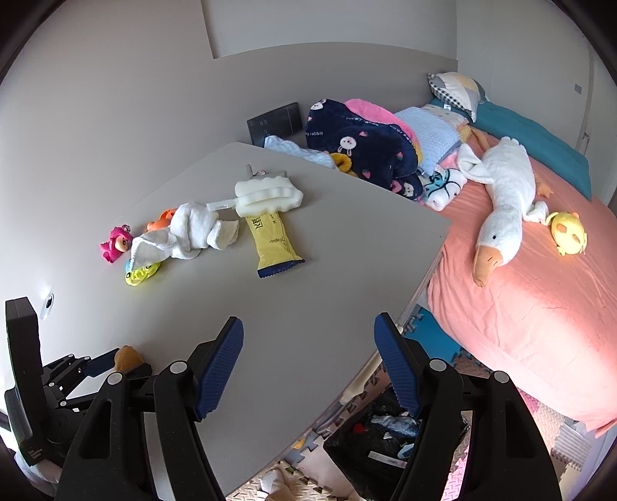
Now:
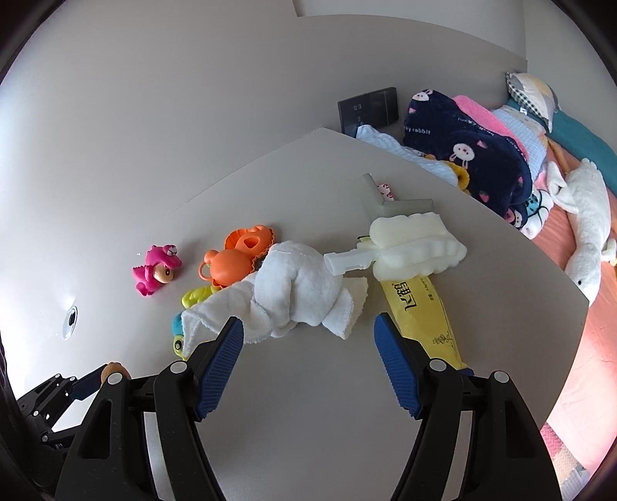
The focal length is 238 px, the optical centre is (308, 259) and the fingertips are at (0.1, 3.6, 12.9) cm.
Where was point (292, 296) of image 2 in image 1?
[188, 225]
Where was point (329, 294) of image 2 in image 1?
[207, 222]
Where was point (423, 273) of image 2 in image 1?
[270, 210]
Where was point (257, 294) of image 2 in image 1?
[171, 228]
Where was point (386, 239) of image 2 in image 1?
[242, 192]
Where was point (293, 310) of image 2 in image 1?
[190, 233]
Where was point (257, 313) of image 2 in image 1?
[171, 238]
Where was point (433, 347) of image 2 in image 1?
[269, 245]
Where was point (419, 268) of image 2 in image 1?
[264, 205]
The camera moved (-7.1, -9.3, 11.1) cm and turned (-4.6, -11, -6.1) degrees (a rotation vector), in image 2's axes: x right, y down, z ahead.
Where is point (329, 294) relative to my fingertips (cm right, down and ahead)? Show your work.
In image 1: (207, 222)
Lens distortion: small
Corrected for the turn = (207, 222) rotated by (4.6, 11, 6.1) degrees = (261, 197)
Shift in y = 197 - 294 = -97 px
Pixels from centre = 197 - 259 = -62 px
Depth = (focal length · move down - pixels from centre · move ahead) / shift = (238 · (-9.3) - (-62) · 11.1) / (-97) = (-2213.4 - (-688.2)) / (-97) = -1525.2 / (-97) = 15.7 cm
Right of the camera = (x - centre x) · depth / focal length = (329 - 308) · 15.7 / 238 = 1.4 cm
Down from the camera = (y - centre y) · depth / focal length = (294 - 259) · 15.7 / 238 = 2.3 cm
From the fingertips = (right, down, depth) - fingertips = (1.4, 2.3, 15.7) - (0.1, 3.6, 12.9) = (1.3, -1.3, 2.8) cm
Would the fingertips close on that exact spot? no
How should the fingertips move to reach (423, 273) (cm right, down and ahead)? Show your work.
In image 1: (270, 210)
Lens distortion: too large to triangulate
Estimated depth ≈ 16.3 cm
Right of the camera ≈ 8.7 cm
Down from the camera ≈ 1.1 cm
From the fingertips = (right, down, depth) - fingertips = (8.7, 1.1, 16.3) - (0.1, 3.6, 12.9) = (8.6, -2.5, 3.4) cm
Would the fingertips close on that exact spot? no
